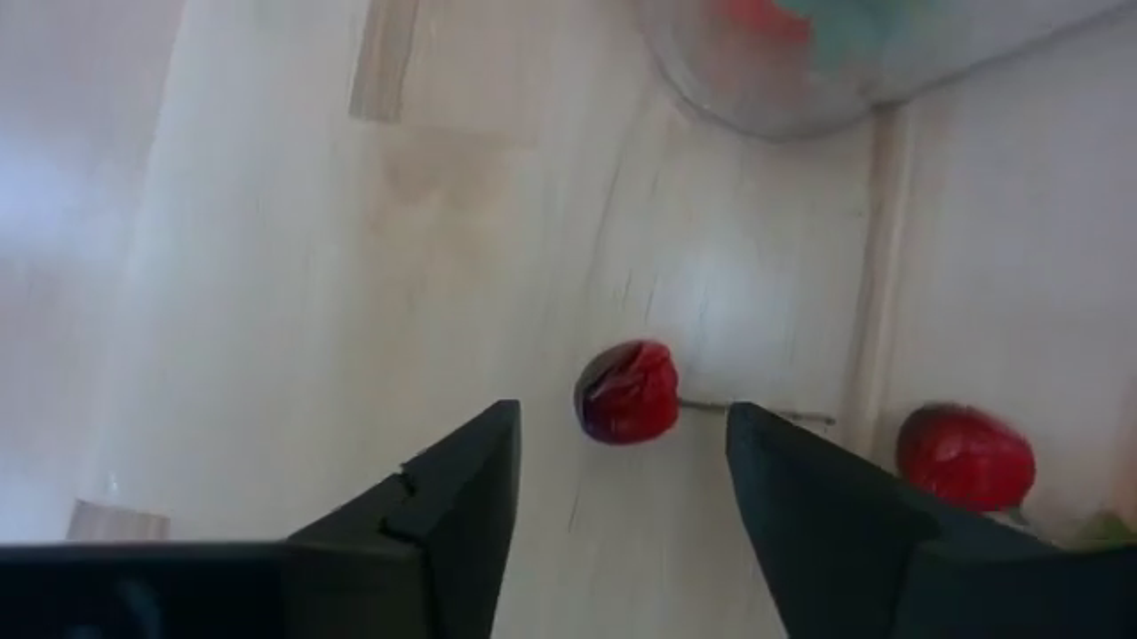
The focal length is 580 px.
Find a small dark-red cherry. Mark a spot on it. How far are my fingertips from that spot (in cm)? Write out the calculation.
Where the fingertips would meet: pixel (626, 426), depth ≈ 11.0 cm
Small dark-red cherry: pixel (626, 391), depth ≈ 10.9 cm
Ahead = object depth - fingertip depth = 10.9 - 11.0 = -0.1 cm
Right of the fingertips ≈ 0.0 cm
Down from the fingertips ≈ -0.7 cm
Straight-line distance = sqrt(ahead^2 + right^2 + down^2) = sqrt((-0.1)^2 + 0.0^2 + (-0.7)^2) = 0.7 cm
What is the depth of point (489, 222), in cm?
12.9
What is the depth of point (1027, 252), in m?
0.124
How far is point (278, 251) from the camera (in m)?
0.130
